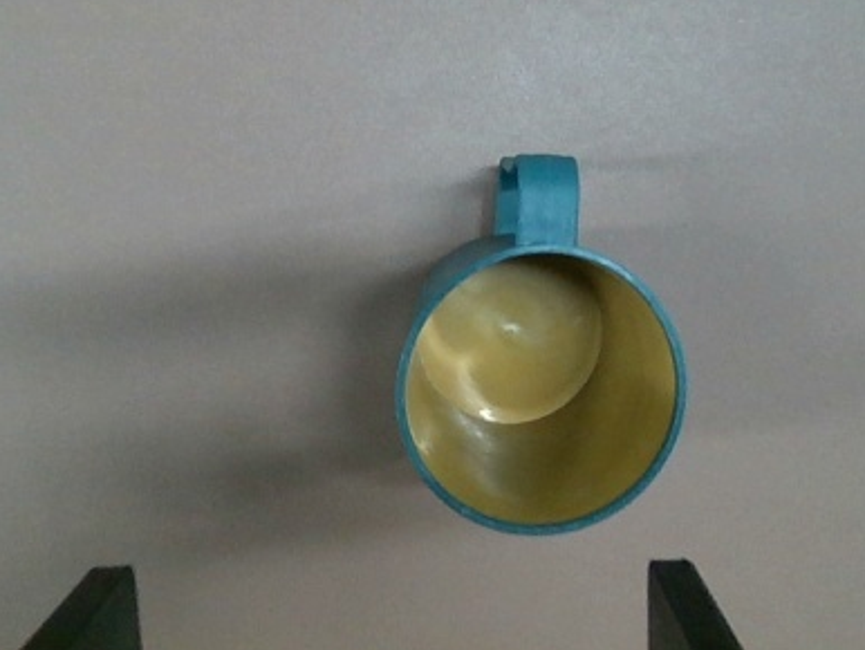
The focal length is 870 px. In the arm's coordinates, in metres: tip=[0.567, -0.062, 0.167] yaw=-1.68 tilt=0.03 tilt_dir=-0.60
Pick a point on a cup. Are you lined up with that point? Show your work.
Cup: pixel (541, 400)
Spot straight below the gripper: (410, 429)
Gap right in the picture ≈ 0.047 m
Gap up in the picture ≈ -0.009 m (measured parallel to the ground, though from here the point appears above the landing spot)
Picture right, in the arm's axes = (cos(yaw), sin(yaw)) = (cos(-1.68), sin(-1.68)) = (-0.109, -0.994)
Picture up, in the arm's axes = (-sin(yaw), cos(yaw)) = (0.994, -0.109)
Move = gap right · picture right + gap up · picture up = 0.047 · (-0.109, -0.994) + (-0.009) · (0.994, -0.109) = (-0.014, -0.046) m
Goal = tip + move = (0.567, -0.062) + (-0.014, -0.046) = (0.553, -0.108) m
Distance to move = √((-0.014)² + (-0.046)²) = 0.048 m
Lined up (within 0.02 m)? 0.048 ≥ 0.02, so no
